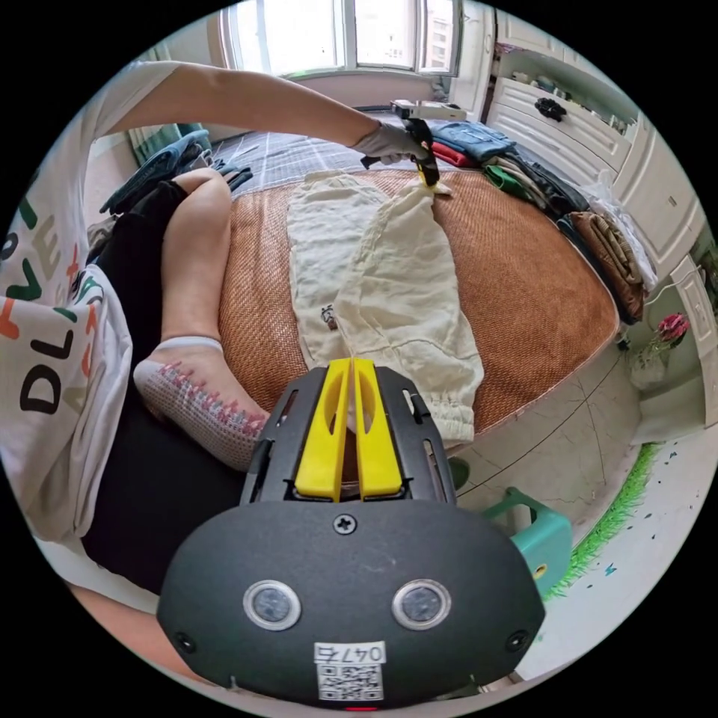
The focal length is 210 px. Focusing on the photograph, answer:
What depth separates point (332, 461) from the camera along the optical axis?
0.066 meters

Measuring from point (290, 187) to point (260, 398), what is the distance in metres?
0.507

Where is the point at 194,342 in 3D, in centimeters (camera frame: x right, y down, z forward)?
(-20.0, -2.5, 20.3)

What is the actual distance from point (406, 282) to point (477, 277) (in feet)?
0.441

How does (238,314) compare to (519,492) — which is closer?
(238,314)

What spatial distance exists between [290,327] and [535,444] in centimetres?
97.5

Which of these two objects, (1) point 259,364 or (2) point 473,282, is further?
(2) point 473,282

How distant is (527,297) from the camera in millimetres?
279

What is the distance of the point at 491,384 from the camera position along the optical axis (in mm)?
232

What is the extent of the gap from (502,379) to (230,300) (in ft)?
1.284

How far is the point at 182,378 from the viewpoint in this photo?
0.174 metres

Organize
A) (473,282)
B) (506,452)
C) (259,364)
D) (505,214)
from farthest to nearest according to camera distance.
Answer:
(506,452), (505,214), (473,282), (259,364)

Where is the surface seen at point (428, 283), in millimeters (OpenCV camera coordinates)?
(90, -105, 257)

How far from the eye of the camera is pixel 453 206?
0.369 m

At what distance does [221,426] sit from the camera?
15.7cm

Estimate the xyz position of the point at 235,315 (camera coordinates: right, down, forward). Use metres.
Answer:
(-0.175, -0.066, 0.256)

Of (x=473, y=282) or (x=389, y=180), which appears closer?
(x=473, y=282)

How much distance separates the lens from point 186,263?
224 mm

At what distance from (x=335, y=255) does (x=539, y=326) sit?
1.125ft

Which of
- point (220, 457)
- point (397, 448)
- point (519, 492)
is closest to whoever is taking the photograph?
point (397, 448)

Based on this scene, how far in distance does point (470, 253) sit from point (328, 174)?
0.420 meters

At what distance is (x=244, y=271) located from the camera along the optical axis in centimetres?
28.7

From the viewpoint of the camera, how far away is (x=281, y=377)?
0.223m
